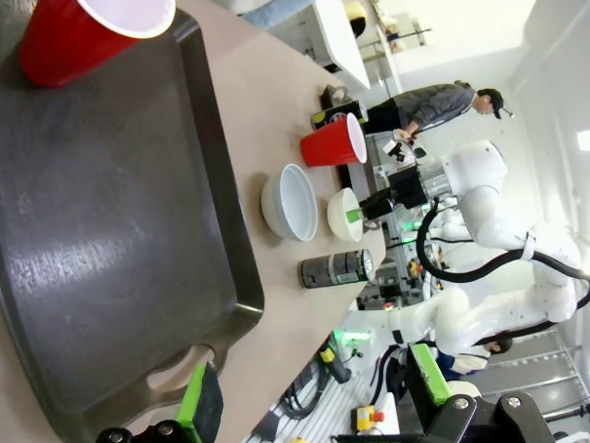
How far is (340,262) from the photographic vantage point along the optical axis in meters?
0.523

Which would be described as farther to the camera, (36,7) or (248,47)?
(248,47)

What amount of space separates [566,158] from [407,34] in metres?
2.165

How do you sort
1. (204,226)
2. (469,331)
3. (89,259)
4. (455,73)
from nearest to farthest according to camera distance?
(89,259)
(204,226)
(469,331)
(455,73)

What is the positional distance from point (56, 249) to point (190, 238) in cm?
16.0

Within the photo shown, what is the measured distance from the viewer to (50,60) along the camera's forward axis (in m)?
0.189

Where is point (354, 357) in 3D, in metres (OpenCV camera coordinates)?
(0.181, 0.412, 1.010)

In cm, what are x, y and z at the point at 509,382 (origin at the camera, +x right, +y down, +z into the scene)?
(239.3, 177.6, 313.8)

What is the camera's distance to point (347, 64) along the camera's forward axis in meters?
1.345

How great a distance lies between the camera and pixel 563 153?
304.4 centimetres

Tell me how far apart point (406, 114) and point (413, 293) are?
4.364ft

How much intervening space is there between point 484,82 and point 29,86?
4.355 metres

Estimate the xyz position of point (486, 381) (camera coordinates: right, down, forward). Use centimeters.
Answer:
(216.2, 178.2, 330.4)

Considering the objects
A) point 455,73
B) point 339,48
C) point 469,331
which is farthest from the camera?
point 455,73

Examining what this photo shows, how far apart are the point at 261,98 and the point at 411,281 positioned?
7.479ft

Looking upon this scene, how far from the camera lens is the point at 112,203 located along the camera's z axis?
286 millimetres

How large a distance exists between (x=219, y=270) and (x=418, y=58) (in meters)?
3.680

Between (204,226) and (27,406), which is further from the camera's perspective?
(204,226)

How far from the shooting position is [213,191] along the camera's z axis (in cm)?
41.1

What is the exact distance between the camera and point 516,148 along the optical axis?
3.619 meters

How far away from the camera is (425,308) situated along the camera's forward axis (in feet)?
3.240

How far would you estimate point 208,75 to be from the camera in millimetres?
392

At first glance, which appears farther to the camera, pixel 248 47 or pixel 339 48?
pixel 339 48
